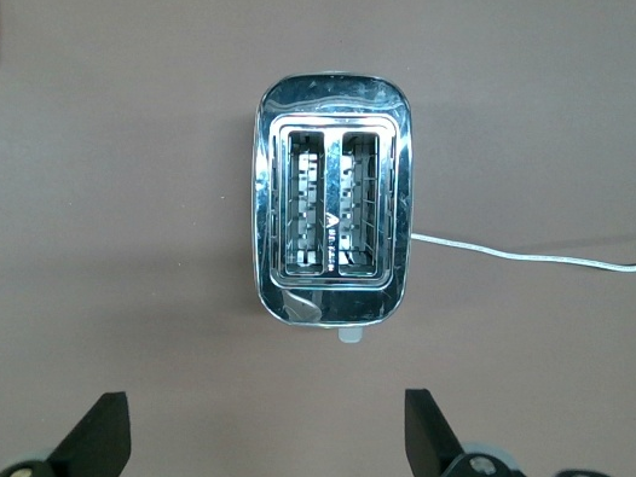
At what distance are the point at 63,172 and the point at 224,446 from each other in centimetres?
44.7

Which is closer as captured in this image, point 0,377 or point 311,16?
point 311,16

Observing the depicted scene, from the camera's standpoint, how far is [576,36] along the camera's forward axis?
61.0cm

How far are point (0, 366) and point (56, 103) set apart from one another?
1.254 feet

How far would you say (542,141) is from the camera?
0.63m

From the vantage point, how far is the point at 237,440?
67.0 cm

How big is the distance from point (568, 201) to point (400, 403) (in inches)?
14.16

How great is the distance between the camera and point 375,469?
0.68 m

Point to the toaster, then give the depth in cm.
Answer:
[333, 210], 45.5 cm

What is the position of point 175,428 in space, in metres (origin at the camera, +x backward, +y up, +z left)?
(-0.666, -0.272, 0.204)

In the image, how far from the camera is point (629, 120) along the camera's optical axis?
624 millimetres

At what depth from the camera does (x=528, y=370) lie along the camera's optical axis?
66.4cm

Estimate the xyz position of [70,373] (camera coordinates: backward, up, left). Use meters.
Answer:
(-0.652, -0.193, 0.353)

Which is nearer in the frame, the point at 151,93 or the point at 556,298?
the point at 151,93

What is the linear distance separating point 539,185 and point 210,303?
1.550 ft

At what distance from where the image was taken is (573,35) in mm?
610

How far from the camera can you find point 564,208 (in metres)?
0.64
